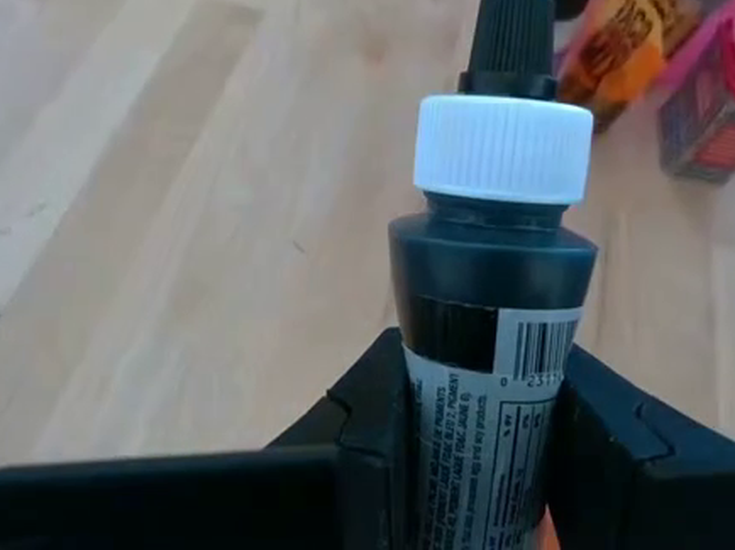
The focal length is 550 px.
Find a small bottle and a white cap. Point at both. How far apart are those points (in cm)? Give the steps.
Small bottle: pixel (491, 268), depth ≈ 7.4 cm
White cap: pixel (503, 146), depth ≈ 7.5 cm
Difference across the image ≈ 1.7 cm
Depth difference = 7.5 - 7.4 = 0.1 cm
Distance = √(difference across the image² + depth difference²) = √(1.7² + 0.1²) = 1.7 cm
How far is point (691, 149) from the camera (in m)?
0.341
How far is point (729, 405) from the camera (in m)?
0.297
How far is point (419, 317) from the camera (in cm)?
8.0
